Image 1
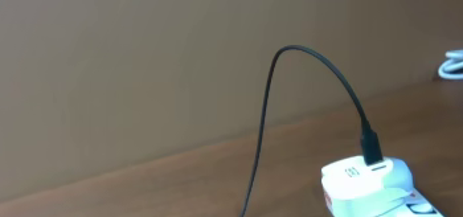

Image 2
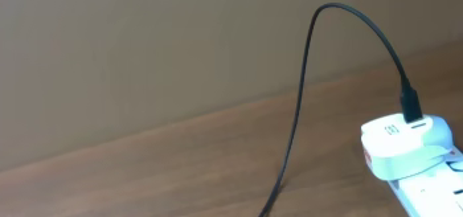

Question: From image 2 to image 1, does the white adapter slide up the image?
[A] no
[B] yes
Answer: [A]

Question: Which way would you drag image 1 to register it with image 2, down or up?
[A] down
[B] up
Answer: [B]

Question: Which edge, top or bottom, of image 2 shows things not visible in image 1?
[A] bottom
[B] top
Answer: [A]

